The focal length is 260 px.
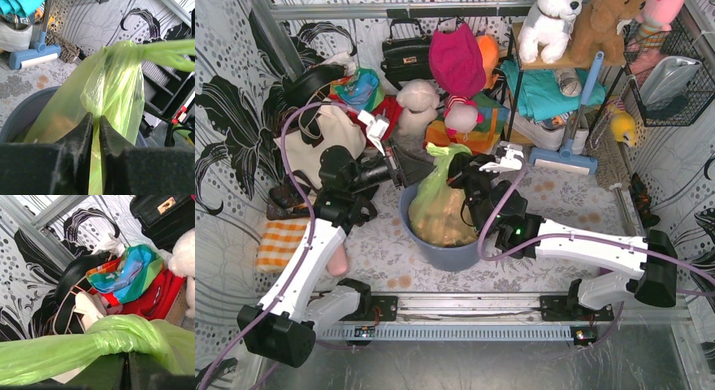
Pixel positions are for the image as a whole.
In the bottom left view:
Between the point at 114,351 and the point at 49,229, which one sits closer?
the point at 114,351

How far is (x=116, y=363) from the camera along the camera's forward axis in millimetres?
96

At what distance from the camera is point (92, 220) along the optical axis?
76.7cm

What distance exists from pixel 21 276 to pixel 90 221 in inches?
10.17

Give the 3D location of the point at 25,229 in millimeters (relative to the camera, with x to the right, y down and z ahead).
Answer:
(-219, -191, 843)

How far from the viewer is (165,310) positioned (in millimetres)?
593

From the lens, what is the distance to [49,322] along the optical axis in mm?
816

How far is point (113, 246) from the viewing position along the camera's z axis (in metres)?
0.79

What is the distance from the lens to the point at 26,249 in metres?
0.84

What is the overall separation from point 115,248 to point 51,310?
0.28m

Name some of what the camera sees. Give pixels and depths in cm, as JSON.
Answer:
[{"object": "knot", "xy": [134, 334], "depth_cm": 11.8}]

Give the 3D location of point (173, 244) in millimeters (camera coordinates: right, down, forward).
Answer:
(191, -120, 650)

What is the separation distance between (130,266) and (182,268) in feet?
0.54

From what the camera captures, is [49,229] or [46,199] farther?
[49,229]

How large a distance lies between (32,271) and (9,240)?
11.0 cm

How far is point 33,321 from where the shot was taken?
0.80m

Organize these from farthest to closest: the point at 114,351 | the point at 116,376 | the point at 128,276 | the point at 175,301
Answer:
the point at 128,276 > the point at 175,301 > the point at 114,351 > the point at 116,376

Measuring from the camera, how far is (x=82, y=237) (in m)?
0.83
